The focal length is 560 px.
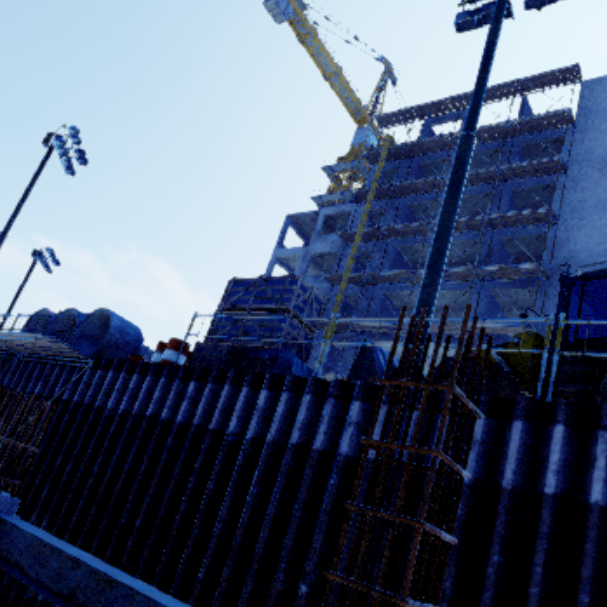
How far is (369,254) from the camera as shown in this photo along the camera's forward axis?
144 feet

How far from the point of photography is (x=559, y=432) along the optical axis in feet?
23.0

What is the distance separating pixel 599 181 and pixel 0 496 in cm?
3854

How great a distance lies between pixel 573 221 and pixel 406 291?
37.2 ft

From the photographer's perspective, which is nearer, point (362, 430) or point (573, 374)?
point (362, 430)

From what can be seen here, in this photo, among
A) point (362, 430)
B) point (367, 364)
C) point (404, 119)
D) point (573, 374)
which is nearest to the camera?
point (362, 430)

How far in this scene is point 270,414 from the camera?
9950 mm

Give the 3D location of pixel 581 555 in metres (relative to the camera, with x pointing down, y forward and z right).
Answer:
(2.87, 6.24, 3.13)

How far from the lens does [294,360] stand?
1191 centimetres

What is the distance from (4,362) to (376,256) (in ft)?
102

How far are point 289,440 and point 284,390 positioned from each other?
0.93m

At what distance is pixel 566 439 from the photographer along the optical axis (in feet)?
22.9

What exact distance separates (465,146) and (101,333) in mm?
11421

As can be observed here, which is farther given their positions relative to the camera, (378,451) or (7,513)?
(7,513)

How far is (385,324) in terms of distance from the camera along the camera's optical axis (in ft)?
123

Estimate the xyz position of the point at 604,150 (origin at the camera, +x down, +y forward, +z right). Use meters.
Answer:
(-9.69, 37.09, 19.24)

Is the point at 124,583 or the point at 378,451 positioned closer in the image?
the point at 378,451

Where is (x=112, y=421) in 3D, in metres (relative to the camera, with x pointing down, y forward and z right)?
(2.73, 12.43, -4.39)

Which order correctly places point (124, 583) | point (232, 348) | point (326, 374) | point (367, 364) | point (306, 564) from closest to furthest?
point (124, 583), point (306, 564), point (232, 348), point (367, 364), point (326, 374)

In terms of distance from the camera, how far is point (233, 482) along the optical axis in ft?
31.0

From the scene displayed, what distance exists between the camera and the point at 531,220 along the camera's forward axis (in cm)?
3659

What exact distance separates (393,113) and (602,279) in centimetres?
4022

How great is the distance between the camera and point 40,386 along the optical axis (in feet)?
48.5
